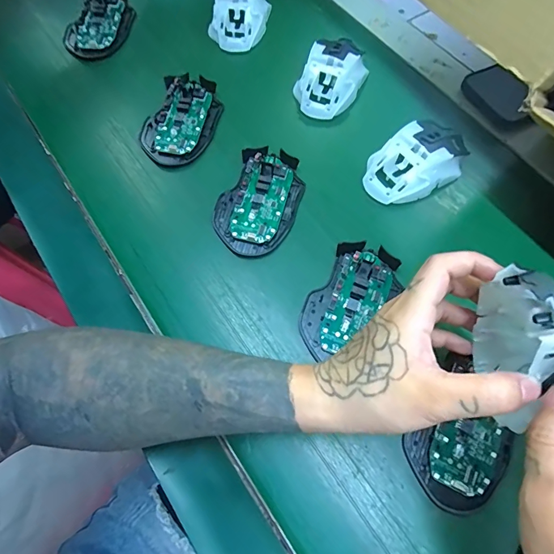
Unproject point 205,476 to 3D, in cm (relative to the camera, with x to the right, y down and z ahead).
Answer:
(-5.4, 15.0, 29.2)

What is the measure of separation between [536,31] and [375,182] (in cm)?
16.0

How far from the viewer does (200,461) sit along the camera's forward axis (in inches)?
11.56

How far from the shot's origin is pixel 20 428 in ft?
0.820

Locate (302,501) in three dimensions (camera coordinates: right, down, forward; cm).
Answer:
(1.9, 16.4, 28.3)

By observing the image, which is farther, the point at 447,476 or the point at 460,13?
the point at 460,13

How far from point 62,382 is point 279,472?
166mm

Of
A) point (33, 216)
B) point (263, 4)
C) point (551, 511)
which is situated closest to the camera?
point (551, 511)

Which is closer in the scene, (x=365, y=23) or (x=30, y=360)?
(x=30, y=360)

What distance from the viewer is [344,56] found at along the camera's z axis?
1.382ft

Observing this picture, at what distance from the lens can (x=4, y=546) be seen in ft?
1.287

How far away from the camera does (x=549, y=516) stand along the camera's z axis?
7.13 inches

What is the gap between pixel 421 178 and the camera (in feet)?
1.216

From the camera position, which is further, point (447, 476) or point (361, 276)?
point (361, 276)

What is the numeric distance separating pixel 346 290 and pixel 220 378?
14.3 centimetres

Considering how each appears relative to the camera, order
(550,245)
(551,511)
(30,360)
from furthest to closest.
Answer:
(550,245) → (30,360) → (551,511)

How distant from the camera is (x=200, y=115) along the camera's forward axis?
1.390 feet

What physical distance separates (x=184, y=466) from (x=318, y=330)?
0.484 ft

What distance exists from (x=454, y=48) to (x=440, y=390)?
1.480 ft

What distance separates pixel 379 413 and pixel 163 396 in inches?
5.23

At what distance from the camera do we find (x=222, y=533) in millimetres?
279

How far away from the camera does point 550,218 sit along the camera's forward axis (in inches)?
20.41

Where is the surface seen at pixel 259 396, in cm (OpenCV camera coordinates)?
(-1.1, 7.4, 23.9)
